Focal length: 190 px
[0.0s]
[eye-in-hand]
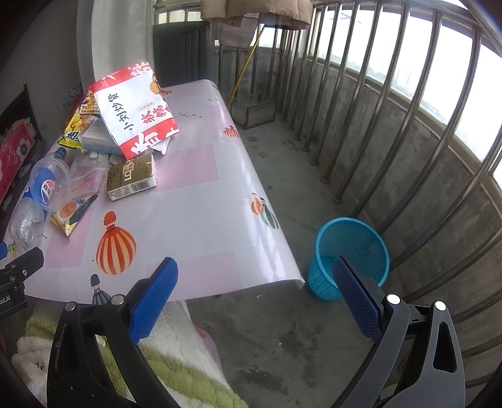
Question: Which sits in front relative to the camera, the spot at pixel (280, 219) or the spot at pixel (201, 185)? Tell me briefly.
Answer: the spot at pixel (201, 185)

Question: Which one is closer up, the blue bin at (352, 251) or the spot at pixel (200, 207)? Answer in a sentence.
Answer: The spot at pixel (200, 207) is in front.

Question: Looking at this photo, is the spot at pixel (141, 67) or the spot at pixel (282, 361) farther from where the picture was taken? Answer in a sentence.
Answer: The spot at pixel (282, 361) is the farther one.

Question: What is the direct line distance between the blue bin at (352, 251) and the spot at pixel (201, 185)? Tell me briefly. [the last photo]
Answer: 582 mm or so.

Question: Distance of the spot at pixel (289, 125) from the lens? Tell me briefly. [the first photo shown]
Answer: Around 1328 mm.

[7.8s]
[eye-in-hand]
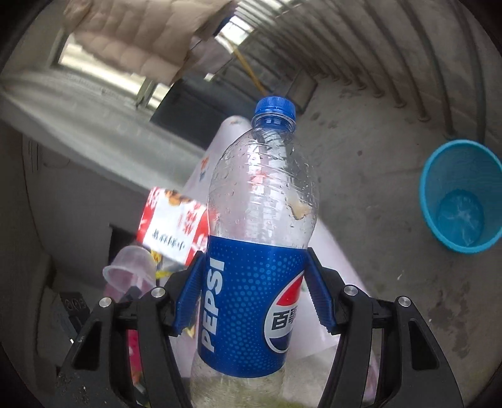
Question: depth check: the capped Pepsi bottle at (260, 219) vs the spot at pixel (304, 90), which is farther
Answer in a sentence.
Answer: That's the spot at pixel (304, 90).

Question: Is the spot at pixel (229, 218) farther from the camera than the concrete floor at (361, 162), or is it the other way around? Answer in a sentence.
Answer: The concrete floor at (361, 162) is the more distant one.

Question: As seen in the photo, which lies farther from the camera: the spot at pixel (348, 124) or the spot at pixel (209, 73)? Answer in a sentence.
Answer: The spot at pixel (209, 73) is deeper.

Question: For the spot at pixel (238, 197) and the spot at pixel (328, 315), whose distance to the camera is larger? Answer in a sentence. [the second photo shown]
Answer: The spot at pixel (238, 197) lies farther out.

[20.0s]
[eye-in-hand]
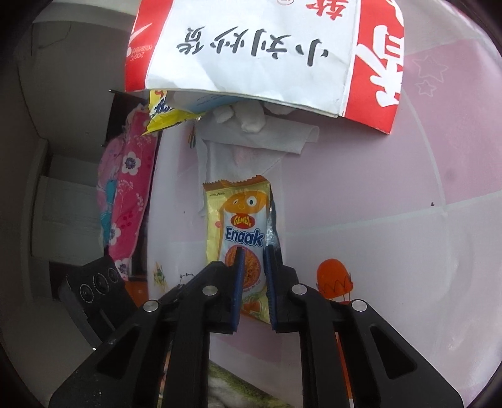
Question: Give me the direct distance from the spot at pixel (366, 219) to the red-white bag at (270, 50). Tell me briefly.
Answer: Around 108 mm.

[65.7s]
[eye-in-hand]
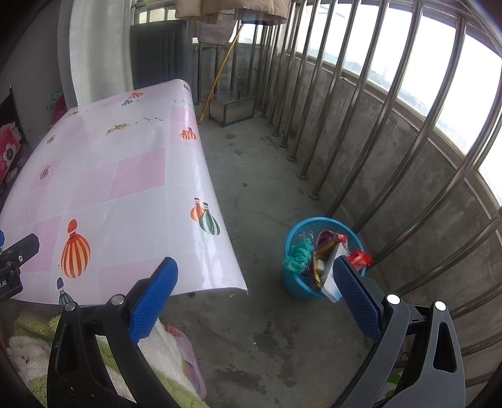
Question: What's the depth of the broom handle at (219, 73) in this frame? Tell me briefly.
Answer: Around 1083 mm.

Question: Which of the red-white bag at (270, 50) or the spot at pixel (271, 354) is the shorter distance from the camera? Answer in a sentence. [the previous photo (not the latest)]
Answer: The red-white bag at (270, 50) is closer to the camera.

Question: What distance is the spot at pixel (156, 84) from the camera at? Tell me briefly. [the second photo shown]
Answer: 1182 mm.

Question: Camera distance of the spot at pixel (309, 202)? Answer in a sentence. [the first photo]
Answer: I'd say 878 mm.

